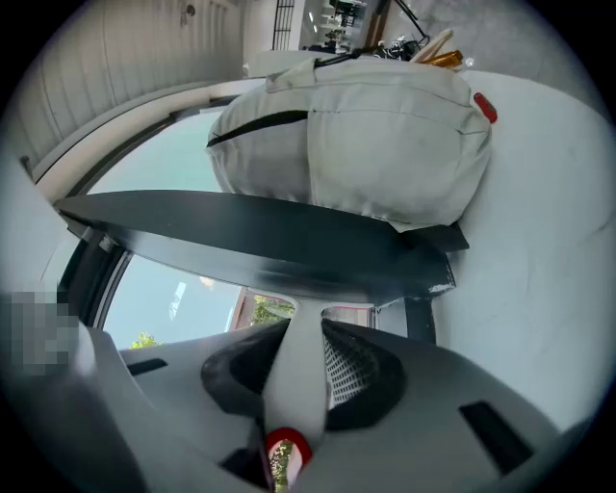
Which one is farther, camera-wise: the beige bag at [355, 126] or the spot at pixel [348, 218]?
The spot at pixel [348, 218]
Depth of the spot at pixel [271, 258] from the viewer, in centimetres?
12.7 cm
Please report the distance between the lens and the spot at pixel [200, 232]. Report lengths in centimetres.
12.1 cm
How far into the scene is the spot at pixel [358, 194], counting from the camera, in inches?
5.8 in
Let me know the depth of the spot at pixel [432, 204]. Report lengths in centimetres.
11.9 cm
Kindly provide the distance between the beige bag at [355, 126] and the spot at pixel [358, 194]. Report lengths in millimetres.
68 mm
